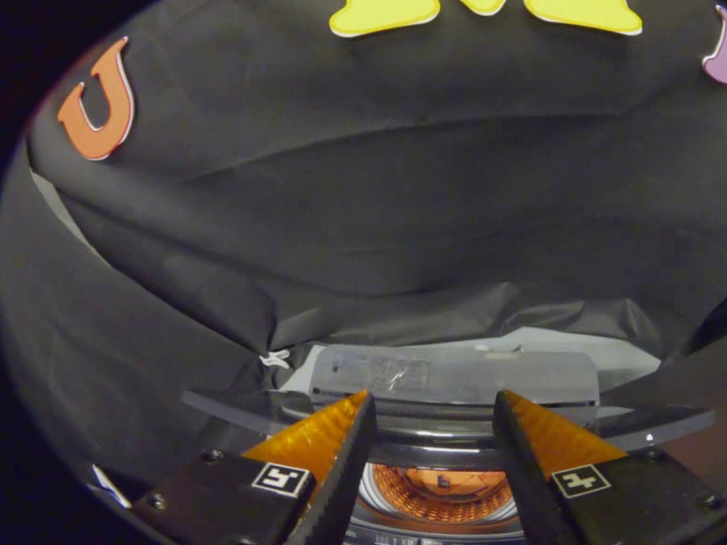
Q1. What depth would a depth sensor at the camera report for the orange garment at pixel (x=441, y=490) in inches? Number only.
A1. 21.4

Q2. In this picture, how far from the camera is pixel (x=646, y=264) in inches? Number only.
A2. 22.1

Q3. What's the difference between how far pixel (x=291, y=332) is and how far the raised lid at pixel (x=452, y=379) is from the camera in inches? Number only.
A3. 30.9

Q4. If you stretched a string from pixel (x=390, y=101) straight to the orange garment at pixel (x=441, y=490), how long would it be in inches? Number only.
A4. 35.9

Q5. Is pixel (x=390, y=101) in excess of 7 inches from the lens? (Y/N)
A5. Y

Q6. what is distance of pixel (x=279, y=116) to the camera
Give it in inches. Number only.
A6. 14.5

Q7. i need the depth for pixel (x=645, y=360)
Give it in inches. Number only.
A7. 28.2

